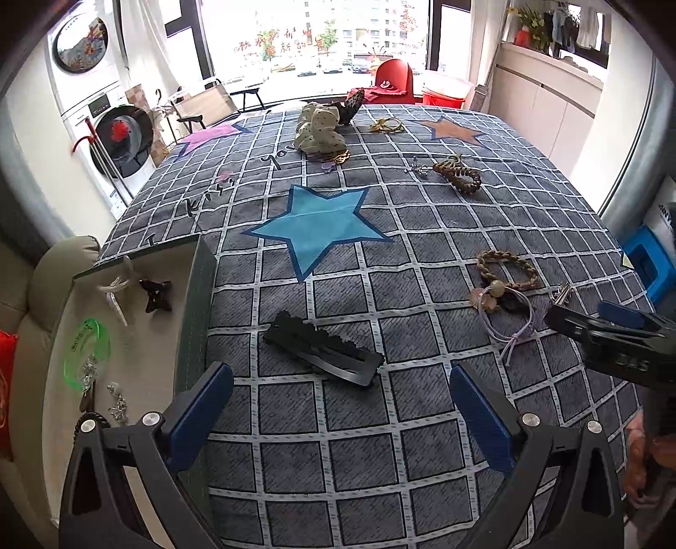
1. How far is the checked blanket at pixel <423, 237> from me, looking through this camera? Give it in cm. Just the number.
22.3
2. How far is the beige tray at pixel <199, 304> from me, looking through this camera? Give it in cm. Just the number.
17.4
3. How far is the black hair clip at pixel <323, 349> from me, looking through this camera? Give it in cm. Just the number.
16.8
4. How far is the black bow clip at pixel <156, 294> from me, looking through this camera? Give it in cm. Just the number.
17.9
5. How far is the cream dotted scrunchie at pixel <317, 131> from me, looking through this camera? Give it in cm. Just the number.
29.9
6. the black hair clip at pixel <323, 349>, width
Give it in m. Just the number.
0.025
